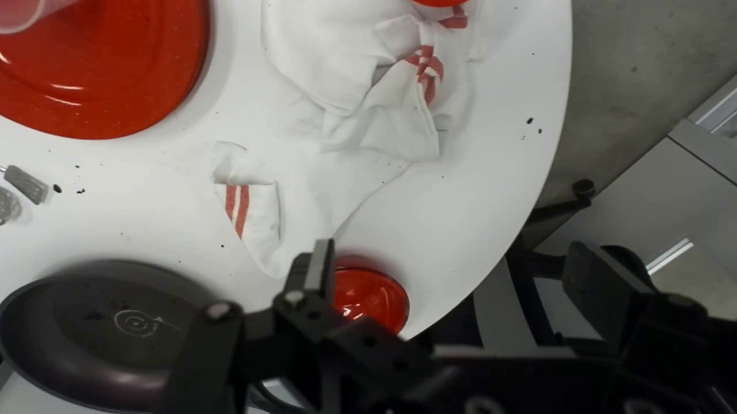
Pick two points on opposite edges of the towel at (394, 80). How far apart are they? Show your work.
Actual size: about 17.7 cm
Opposite edges: (291, 80), (468, 80)
Size in pixels = 468 - 291 = 177 px
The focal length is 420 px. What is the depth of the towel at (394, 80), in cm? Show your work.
Depth = focal length * actual size / size in pixels = 420 * 17.7 / 177 = 42.0 cm
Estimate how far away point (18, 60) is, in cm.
39.1
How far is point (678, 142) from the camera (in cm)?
128.4
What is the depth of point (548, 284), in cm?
85.5
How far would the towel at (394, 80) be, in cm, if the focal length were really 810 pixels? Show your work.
Depth = focal length * actual size / size in pixels = 810 * 17.7 / 177 = 81.0 cm
